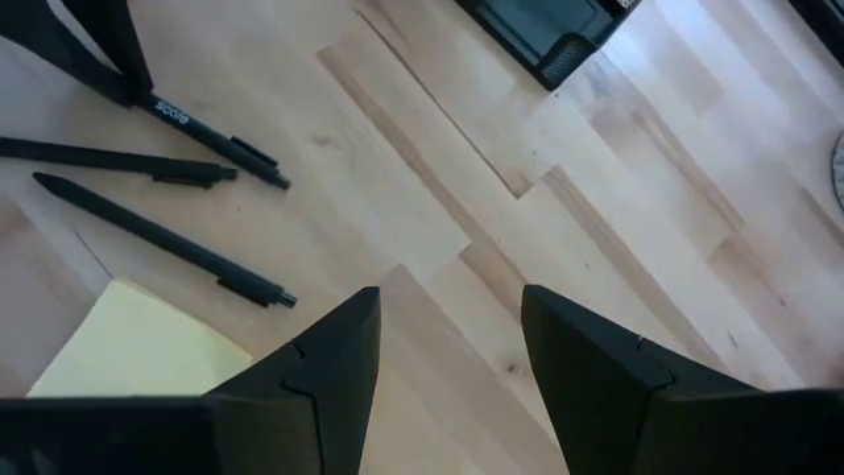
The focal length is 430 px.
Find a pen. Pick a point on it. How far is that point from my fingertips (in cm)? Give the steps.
Where the fingertips would meet: at (461, 309), depth ≈ 10.9 cm
Pen: at (241, 281), depth ≈ 23.1 cm
Forward = object depth − fingertip depth = 23.1 − 10.9 = 12.2 cm
Right of the fingertips ≈ -10.6 cm
Down from the fingertips ≈ 0.6 cm
Total distance = √(forward² + right² + down²) = √(12.2² + (-10.6)² + 0.6²) = 16.2 cm
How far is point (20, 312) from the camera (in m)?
0.206
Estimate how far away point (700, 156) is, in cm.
33.6
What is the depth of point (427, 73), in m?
0.288
